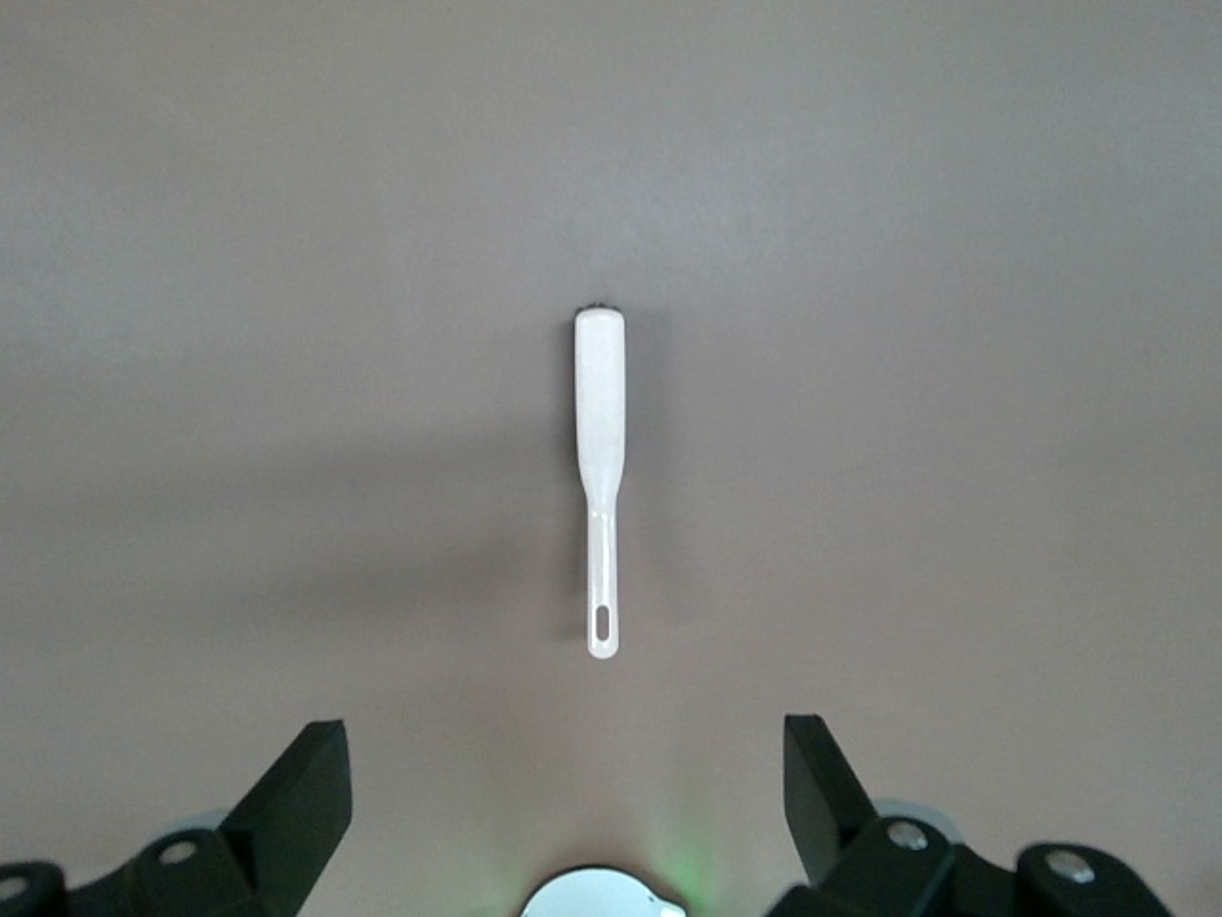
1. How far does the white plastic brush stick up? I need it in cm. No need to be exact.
8 cm
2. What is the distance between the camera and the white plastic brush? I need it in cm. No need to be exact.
59 cm
